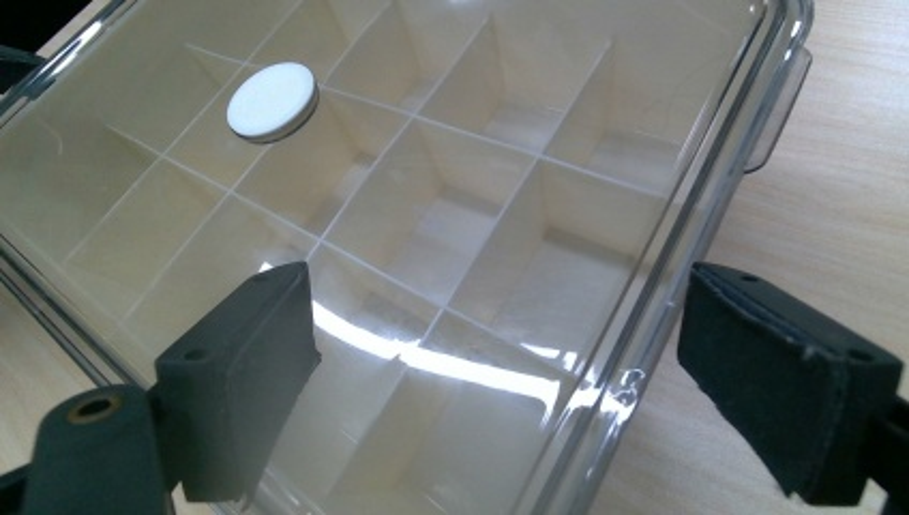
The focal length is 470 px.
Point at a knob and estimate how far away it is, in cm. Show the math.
Location: (271, 101)
Edge pixels: (239, 136), (307, 68)
Apparent size = √((307 − 239)² + (136 − 68)²) = 96 px
Physical size ≈ 3.4 cm
Distance from the camera = focal length × physical size ÷ apparent size = 470 × 3.4 ÷ 96 = 16.6 cm
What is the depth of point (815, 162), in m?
0.189
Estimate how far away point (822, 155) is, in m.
0.189
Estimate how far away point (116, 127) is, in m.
0.246
